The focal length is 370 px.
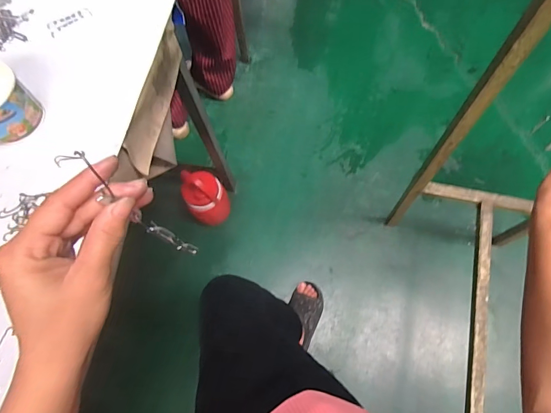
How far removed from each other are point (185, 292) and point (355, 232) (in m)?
0.60

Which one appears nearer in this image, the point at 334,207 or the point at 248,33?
the point at 334,207

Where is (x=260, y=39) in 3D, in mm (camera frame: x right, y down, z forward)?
(-59, -690, 1539)

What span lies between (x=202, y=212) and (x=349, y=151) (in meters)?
0.58

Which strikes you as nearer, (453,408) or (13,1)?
(13,1)

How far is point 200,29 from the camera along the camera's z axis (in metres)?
1.15

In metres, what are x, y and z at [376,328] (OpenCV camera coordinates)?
(0.318, 0.384, 1.137)

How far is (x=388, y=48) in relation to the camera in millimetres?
1529

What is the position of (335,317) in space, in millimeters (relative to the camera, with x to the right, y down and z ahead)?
(191, 352, 1159)

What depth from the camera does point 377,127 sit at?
138.4 cm

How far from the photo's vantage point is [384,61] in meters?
1.51

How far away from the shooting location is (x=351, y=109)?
1.42m

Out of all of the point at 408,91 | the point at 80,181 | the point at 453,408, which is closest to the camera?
the point at 80,181

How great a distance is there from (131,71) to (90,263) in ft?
1.54

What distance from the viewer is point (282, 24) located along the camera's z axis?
5.149 feet

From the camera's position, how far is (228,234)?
1.28 metres

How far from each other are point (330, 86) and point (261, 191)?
0.52 metres

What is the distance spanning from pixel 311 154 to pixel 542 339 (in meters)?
1.09

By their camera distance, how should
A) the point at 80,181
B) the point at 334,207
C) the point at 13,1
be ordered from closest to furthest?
1. the point at 80,181
2. the point at 13,1
3. the point at 334,207

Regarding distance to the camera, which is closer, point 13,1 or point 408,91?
point 13,1

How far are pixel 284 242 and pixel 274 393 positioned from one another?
81.7 cm

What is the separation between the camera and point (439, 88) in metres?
1.43

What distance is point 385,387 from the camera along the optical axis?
42.81 inches
